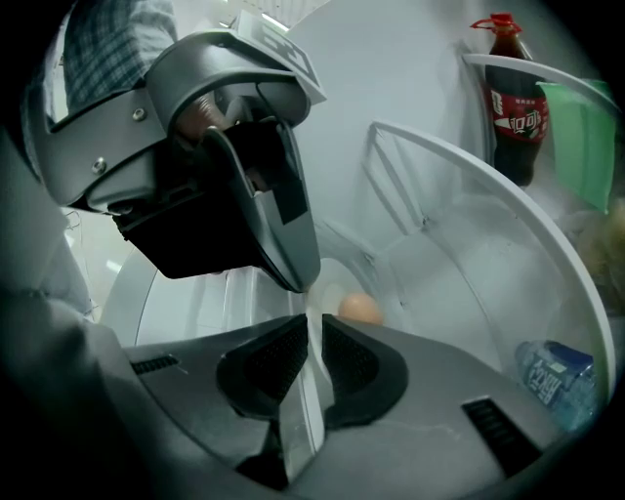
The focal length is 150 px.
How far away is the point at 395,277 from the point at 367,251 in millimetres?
93

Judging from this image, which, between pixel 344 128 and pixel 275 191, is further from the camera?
pixel 344 128

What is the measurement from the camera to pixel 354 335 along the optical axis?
5.9cm

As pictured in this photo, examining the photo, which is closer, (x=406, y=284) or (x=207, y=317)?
(x=207, y=317)

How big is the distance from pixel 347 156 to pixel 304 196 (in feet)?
0.441

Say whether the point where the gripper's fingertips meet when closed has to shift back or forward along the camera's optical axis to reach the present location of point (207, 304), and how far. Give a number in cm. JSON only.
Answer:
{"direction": "forward", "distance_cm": 8.0}

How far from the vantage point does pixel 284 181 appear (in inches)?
3.20

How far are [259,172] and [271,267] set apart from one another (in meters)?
0.063

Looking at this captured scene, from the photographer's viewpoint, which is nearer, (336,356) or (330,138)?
(336,356)

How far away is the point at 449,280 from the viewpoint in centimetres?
23.7

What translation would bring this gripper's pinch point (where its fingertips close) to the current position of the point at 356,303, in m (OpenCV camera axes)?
(0.049, 0.002, 0.030)

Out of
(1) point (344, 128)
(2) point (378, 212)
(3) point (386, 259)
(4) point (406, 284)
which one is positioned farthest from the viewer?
(3) point (386, 259)

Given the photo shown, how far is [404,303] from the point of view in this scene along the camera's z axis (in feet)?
0.954

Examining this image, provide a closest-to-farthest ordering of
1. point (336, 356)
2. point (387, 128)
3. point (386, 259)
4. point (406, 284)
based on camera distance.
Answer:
point (336, 356), point (387, 128), point (406, 284), point (386, 259)

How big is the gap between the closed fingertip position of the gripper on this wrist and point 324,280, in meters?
0.064

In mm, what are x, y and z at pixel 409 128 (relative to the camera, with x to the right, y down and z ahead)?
(86, -106, 97)

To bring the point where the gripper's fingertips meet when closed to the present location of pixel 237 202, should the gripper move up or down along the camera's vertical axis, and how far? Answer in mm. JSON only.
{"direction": "up", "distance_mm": 78}

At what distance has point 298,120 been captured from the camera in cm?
7.2

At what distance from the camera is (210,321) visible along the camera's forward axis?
176 mm

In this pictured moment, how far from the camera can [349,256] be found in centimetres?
32.7

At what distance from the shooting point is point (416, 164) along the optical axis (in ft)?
0.637

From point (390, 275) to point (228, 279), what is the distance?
349 millimetres

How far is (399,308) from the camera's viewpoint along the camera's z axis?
0.291m

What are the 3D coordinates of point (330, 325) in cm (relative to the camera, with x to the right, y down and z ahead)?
(0.9, 4.3, 7.4)

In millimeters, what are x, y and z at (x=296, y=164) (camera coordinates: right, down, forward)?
(-11, -50, 84)

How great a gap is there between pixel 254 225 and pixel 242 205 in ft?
0.043
